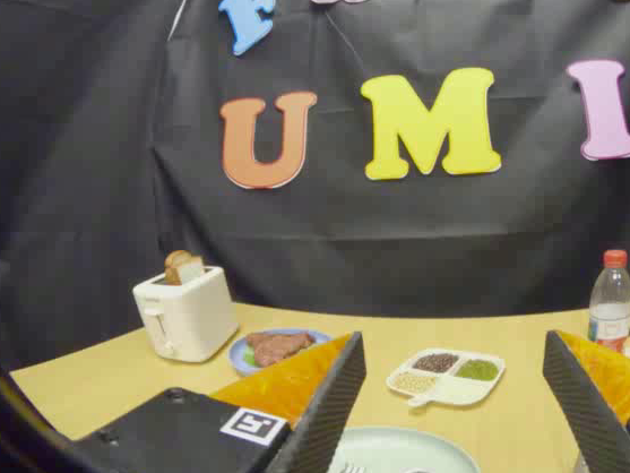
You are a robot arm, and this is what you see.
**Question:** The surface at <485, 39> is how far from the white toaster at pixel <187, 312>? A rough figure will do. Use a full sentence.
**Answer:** The actual distance between the white toaster at pixel <187, 312> and the surface at <485, 39> is close to 1045 millimeters.

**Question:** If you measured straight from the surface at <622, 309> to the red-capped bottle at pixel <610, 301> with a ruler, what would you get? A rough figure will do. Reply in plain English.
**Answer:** Straight-line distance, the surface at <622, 309> to the red-capped bottle at pixel <610, 301>: 23 millimeters.

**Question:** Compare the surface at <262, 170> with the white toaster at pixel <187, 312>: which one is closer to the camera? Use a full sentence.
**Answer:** Looking at the surface at <262, 170> and the white toaster at pixel <187, 312>, the camera sits closer to the white toaster at pixel <187, 312>.

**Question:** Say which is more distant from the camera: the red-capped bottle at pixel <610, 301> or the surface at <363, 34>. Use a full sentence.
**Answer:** Between the red-capped bottle at pixel <610, 301> and the surface at <363, 34>, the object deeper in the scene is the surface at <363, 34>.

